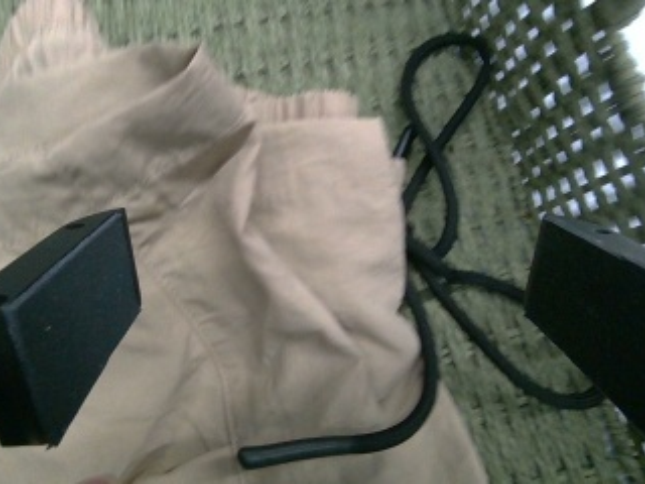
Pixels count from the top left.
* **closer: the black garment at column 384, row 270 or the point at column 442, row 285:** Not in frame
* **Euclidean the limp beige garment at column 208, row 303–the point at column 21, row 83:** 8.0 centimeters
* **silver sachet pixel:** No silver sachet visible
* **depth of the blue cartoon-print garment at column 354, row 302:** Blue cartoon-print garment not visible
